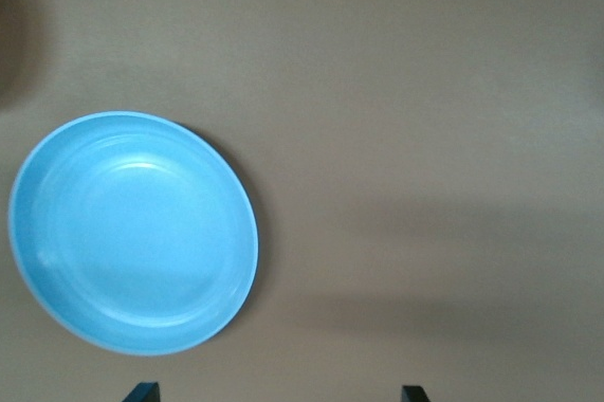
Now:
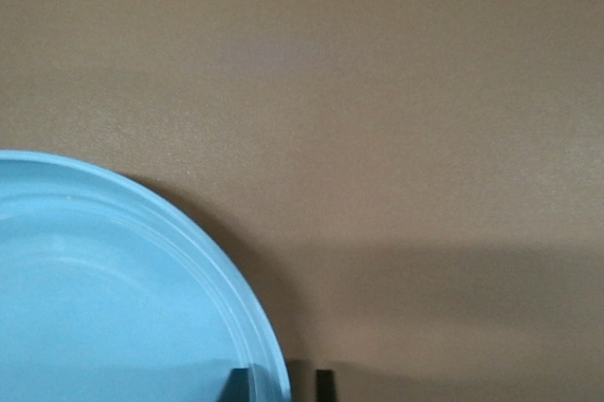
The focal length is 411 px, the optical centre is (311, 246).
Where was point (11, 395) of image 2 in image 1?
[120, 233]
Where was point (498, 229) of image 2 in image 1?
[361, 153]
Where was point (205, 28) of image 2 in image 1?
[212, 45]
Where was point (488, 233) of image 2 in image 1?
[355, 155]
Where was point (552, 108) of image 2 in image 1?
[389, 91]
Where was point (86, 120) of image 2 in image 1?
[152, 92]
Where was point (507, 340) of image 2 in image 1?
[365, 209]
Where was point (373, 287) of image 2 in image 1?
[298, 181]
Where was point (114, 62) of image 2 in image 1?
[165, 62]
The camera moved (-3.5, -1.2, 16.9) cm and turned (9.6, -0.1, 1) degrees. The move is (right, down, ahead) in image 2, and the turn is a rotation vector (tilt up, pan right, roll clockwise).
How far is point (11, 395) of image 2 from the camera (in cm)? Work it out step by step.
Same point in image 1: (120, 233)
Lens distortion: small
Corrected for the turn = (120, 233) rotated by (-9.6, 0.1, -1) degrees = (119, 306)
Disparity in x = 119 - 11 = 108 px
Pixels from centre = 119 - 311 = -192 px
Depth = (focal length * move right - pixels from centre * move ahead) / disparity = (411 * (-3.5) - (-192) * 16.9) / 108 = (-1438.5 - (-3244.8)) / 108 = 1806.3 / 108 = 16.7 cm
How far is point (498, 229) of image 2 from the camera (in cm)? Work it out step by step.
Same point in image 1: (361, 153)
Lens distortion: small
Corrected for the turn = (361, 153) rotated by (-9.6, 0.1, -1) degrees = (360, 223)
Disparity in x = 360 - 498 = -138 px
Pixels from centre = 360 - 311 = 49 px
Depth = (focal length * move right - pixels from centre * move ahead) / disparity = (411 * (-3.5) - 49 * 16.9) / (-138) = (-1438.5 - 828.1) / (-138) = -2266.6 / (-138) = 16.4 cm
